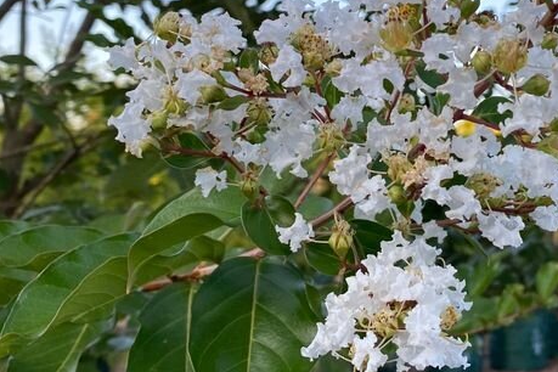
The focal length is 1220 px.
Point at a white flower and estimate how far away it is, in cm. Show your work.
Location: (395, 310)
Edge pixels: (304, 354), (461, 280)
Apparent size = √((461 - 304)² + (354 - 280)²) = 174 px
Real size ≈ 6.4 cm
Depth = focal length × real size / apparent size = 1220 × 6.4 / 174 = 44.9 cm
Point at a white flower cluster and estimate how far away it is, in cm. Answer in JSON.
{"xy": [441, 77], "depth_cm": 49.0}
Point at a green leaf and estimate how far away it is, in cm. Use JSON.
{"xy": [247, 367], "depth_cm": 46.3}
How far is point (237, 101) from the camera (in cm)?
49.1
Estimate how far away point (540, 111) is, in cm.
47.2
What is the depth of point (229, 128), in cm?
49.1
